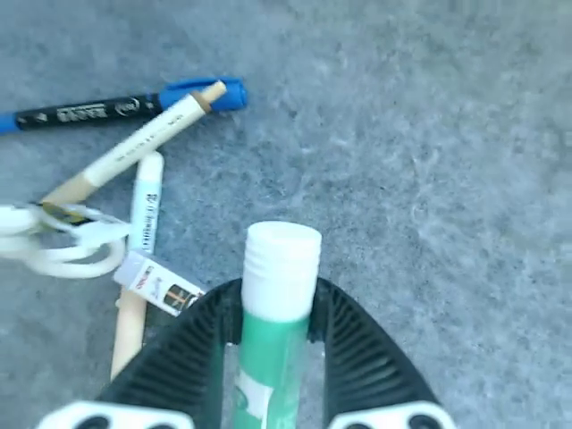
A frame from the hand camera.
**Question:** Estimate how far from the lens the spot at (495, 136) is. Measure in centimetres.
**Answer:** Approx. 18.6 centimetres.

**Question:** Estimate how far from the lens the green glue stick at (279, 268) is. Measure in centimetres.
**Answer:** Approx. 10.9 centimetres.

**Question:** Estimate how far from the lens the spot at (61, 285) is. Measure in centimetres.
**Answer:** Approx. 20.5 centimetres.

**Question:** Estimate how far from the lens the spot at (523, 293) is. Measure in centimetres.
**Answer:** Approx. 18.3 centimetres.

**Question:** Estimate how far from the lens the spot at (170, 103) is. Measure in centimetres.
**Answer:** Approx. 18.7 centimetres.

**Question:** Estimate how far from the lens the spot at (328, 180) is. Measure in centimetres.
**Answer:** Approx. 19.3 centimetres.

